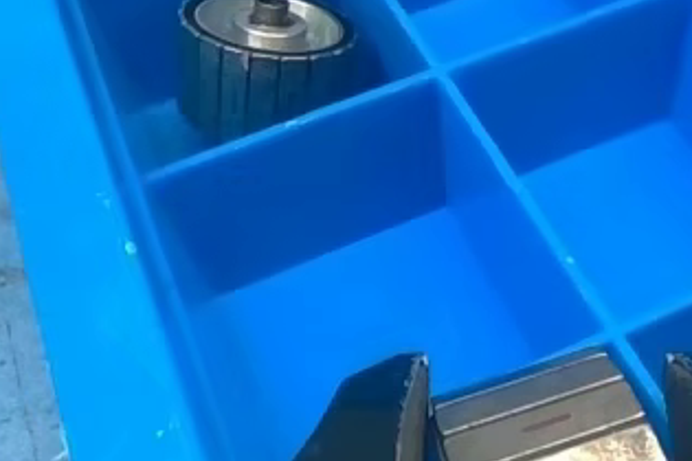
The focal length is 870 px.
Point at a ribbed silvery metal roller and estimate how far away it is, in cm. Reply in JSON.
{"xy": [266, 53], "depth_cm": 14.5}
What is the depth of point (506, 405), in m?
0.10
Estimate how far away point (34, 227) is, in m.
0.10
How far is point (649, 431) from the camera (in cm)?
9.0
